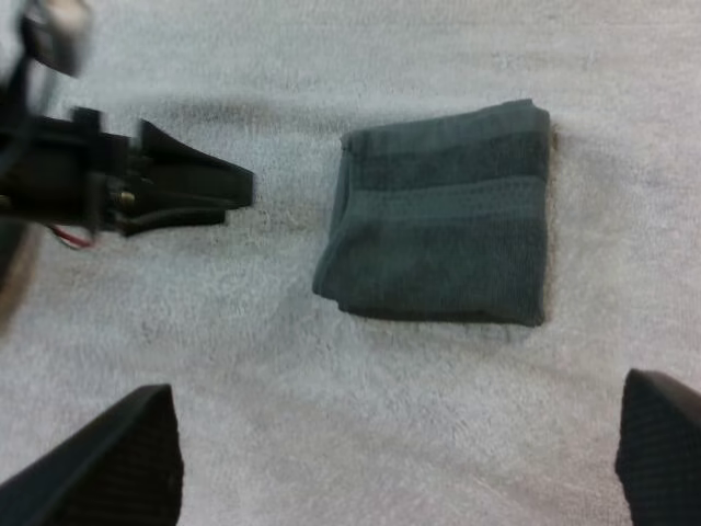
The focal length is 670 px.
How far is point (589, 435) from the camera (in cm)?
39.5
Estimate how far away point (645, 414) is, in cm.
9.8
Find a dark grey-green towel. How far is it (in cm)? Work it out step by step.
Pixel: (439, 236)
Edge pixels: (334, 204), (544, 213)
Span in the image = √((544 - 334)² + (213 - 204)²) = 210 px
Physical span ≈ 15.0 cm
Depth = focal length × physical span / span in the image = 670 × 15.0 / 210 = 47.9 cm
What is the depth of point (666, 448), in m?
0.09
